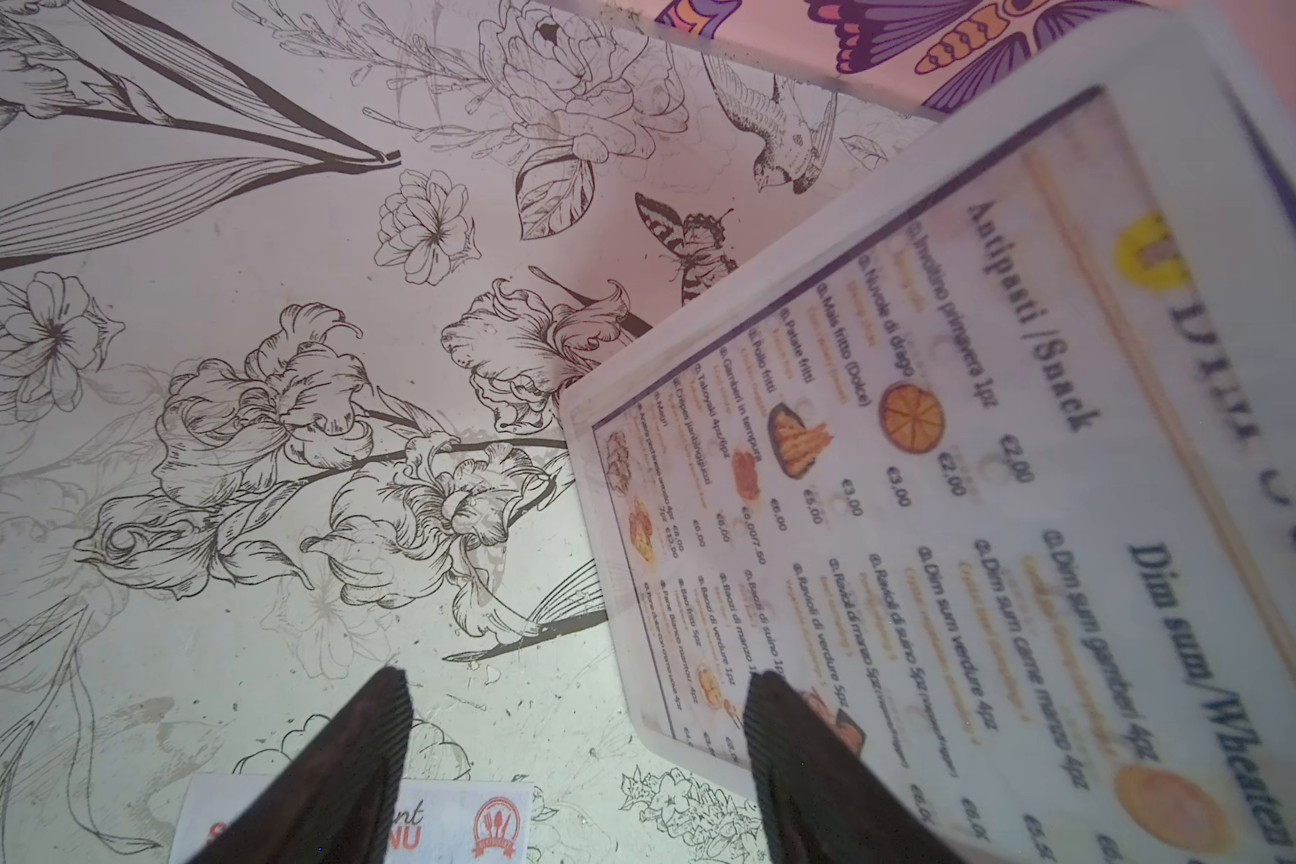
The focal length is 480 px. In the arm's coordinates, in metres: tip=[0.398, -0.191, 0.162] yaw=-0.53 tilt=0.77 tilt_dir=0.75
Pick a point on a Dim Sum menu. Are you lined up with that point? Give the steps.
Dim Sum menu: pixel (960, 485)
Spot straight below the gripper: (500, 616)
Offset right in the picture ≈ 0.088 m
Offset up in the picture ≈ 0.040 m
Picture right, in the arm's axes = (cos(yaw), sin(yaw)) = (cos(-0.53), sin(-0.53)) = (0.863, -0.506)
Picture up, in the arm's axes = (-sin(yaw), cos(yaw)) = (0.506, 0.863)
Move = offset right × picture right + offset up × picture up = 0.088 × (0.863, -0.506) + 0.040 × (0.506, 0.863) = (0.096, -0.010) m
Goal = tip + move = (0.398, -0.191) + (0.096, -0.010) = (0.494, -0.201) m
Distance to move = √(0.096² + (-0.010)²) = 0.097 m
Lined up (within 0.02 m)? 0.097 ≥ 0.02, so no
